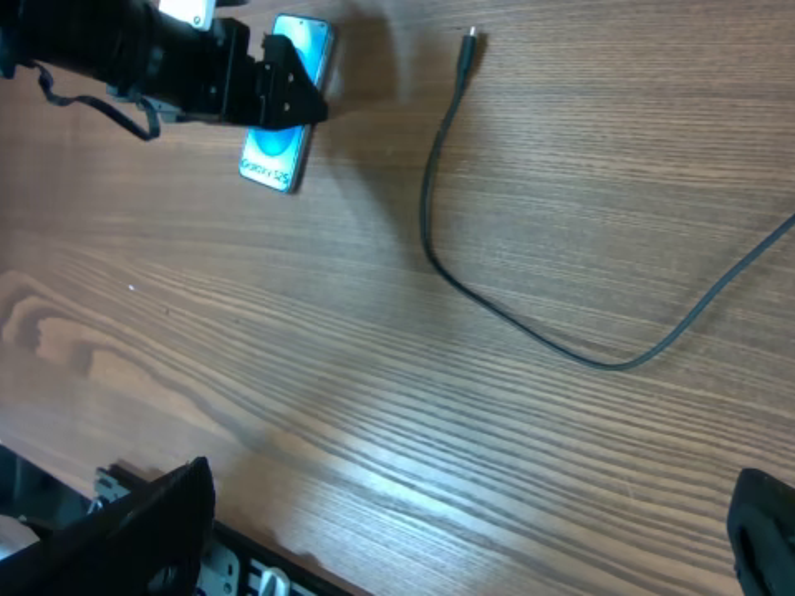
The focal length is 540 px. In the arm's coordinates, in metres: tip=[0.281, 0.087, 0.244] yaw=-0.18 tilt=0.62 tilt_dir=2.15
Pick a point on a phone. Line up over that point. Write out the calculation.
Phone: pixel (275, 148)
Going straight down, the gripper lands at: (658, 356)
Offset right in the picture ≈ -0.314 m
Offset up in the picture ≈ 0.162 m
Picture right, in the arm's axes = (cos(yaw), sin(yaw)) = (cos(-0.18), sin(-0.18)) = (0.984, -0.179)
Picture up, in the arm's axes = (-sin(yaw), cos(yaw)) = (0.179, 0.984)
Move = offset right × picture right + offset up × picture up = -0.314 × (0.984, -0.179) + 0.162 × (0.179, 0.984) = (-0.280, 0.216) m
New position = tip + move = (0.281, 0.087) + (-0.280, 0.216) = (0.001, 0.303) m
Length of the move = √((-0.280)² + 0.216²) = 0.354 m
Lined up before the move (within 0.02 m)? 0.354 ≥ 0.02, so no
